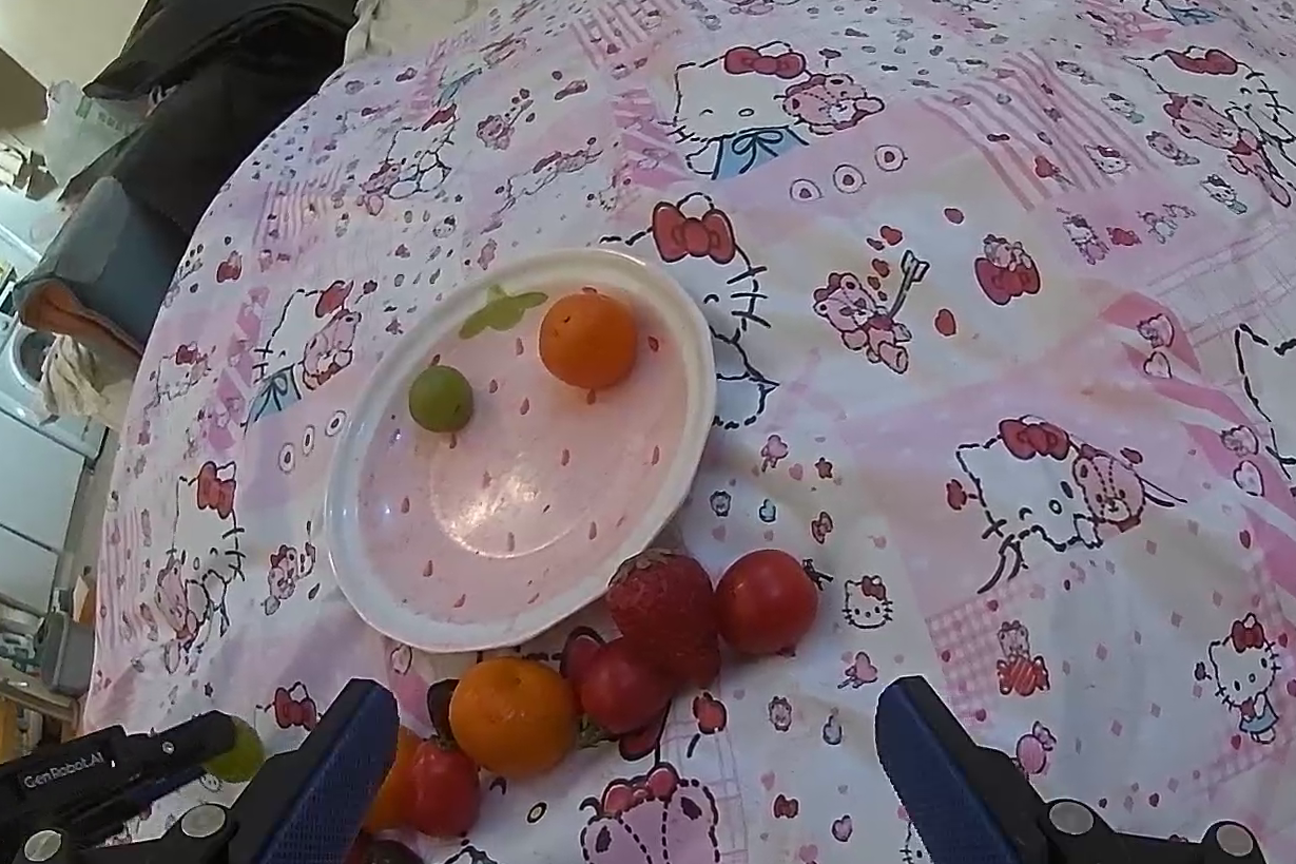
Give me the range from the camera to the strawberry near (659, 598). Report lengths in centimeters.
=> 19.4 cm
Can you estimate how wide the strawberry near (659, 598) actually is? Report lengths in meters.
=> 0.040 m
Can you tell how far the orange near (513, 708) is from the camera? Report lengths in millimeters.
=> 204 mm
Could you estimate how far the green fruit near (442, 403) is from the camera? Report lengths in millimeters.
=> 302 mm
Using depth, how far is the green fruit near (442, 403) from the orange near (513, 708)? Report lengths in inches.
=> 6.3 in
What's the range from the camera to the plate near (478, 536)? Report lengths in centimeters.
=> 28.3 cm
